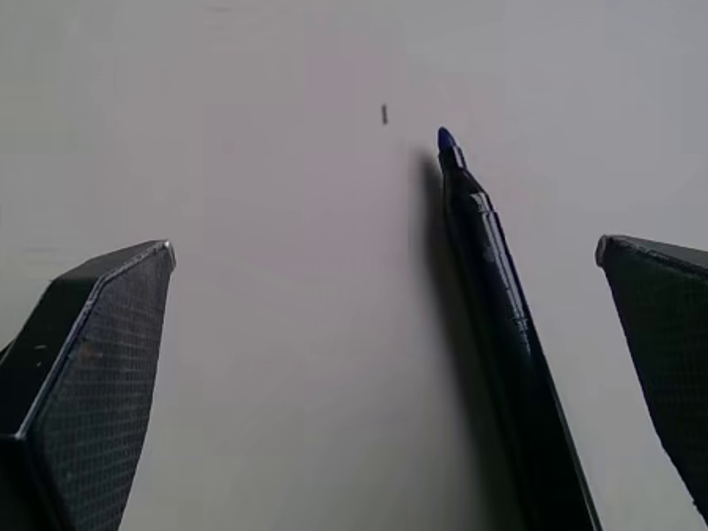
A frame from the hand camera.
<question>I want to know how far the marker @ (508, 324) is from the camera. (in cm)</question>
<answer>Its depth is about 11.5 centimeters.</answer>
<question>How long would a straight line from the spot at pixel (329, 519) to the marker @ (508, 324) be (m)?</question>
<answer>Around 0.046 meters, point to point.</answer>
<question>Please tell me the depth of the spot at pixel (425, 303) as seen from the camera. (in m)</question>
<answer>Around 0.123 meters.</answer>
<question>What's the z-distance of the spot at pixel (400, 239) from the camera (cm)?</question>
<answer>It's 12.9 centimeters away.</answer>
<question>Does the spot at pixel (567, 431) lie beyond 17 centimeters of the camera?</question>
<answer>no</answer>
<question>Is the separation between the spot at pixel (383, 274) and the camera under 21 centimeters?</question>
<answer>yes</answer>
